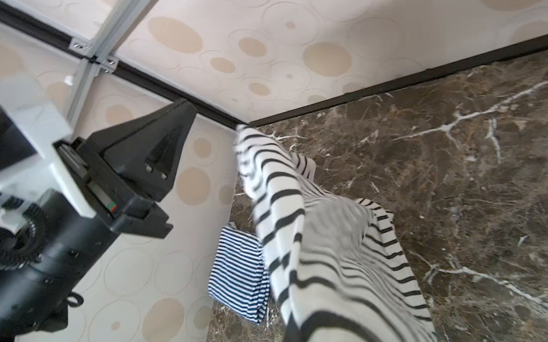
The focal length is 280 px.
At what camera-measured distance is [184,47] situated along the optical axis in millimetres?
640

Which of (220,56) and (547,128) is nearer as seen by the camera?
(547,128)

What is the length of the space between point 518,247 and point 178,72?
767 millimetres

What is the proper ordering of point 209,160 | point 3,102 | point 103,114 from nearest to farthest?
1. point 3,102
2. point 103,114
3. point 209,160

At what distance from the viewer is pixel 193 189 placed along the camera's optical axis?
2.838ft

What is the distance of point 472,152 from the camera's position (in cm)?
41.2

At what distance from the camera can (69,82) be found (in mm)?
683

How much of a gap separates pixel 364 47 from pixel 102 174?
1.564 ft

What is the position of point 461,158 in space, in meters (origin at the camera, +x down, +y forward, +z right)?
(-0.019, 0.422, 0.304)

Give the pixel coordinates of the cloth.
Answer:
(344,260)

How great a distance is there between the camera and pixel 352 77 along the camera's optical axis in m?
0.617

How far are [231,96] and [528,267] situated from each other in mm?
731

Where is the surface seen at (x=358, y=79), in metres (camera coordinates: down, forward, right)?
(-0.195, 0.616, 0.195)

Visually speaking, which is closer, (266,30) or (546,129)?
(546,129)

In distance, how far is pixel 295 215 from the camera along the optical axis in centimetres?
10.2

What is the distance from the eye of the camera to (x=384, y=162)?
52.4 cm

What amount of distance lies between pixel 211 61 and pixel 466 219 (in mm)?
593

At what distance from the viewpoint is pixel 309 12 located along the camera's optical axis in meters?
0.473
